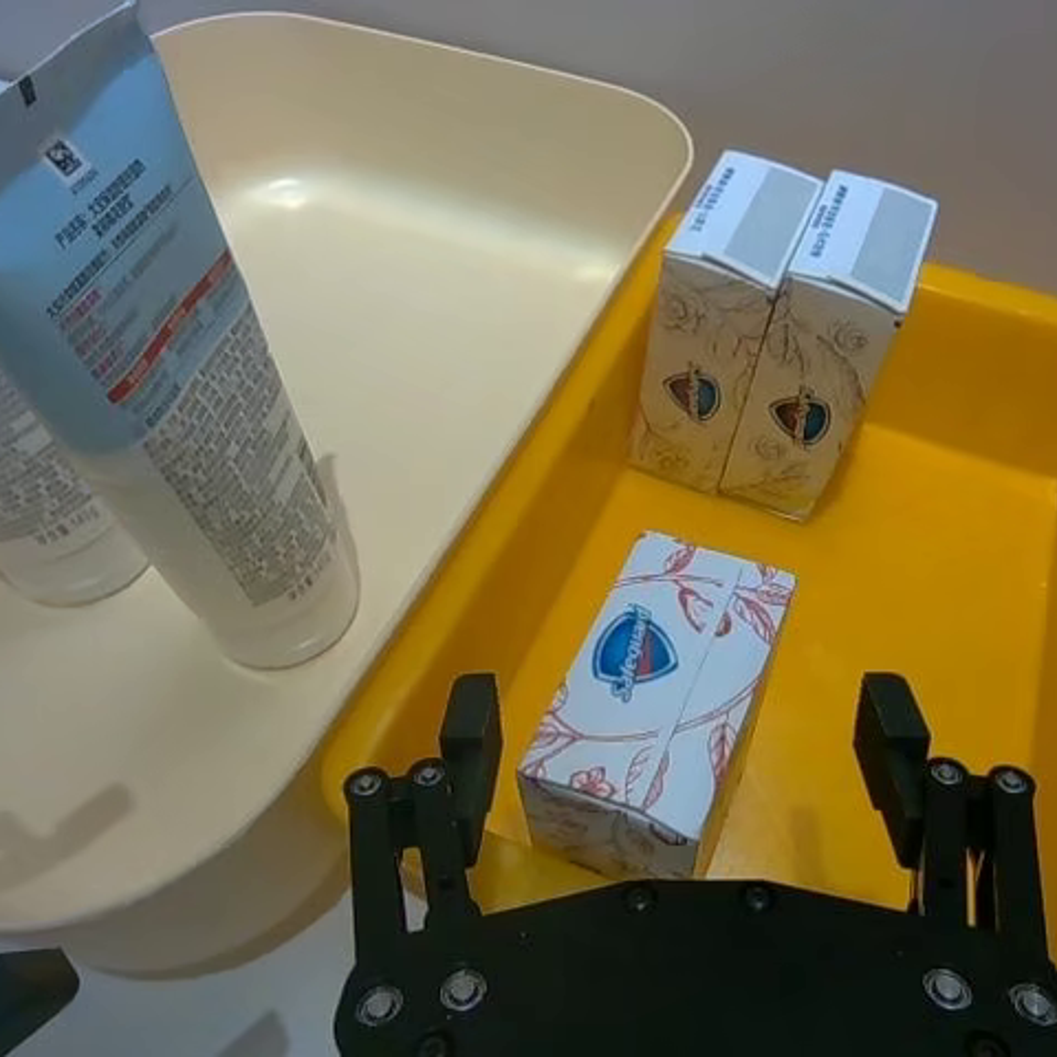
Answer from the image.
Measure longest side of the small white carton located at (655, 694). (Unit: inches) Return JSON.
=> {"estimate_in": 2.7}
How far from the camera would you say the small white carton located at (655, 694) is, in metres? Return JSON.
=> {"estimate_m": 0.162}
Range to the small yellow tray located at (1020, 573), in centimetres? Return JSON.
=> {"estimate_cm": 30.9}
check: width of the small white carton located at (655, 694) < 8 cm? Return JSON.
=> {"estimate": true}
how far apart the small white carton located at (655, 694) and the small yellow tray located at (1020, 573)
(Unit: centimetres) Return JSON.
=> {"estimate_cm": 20.0}
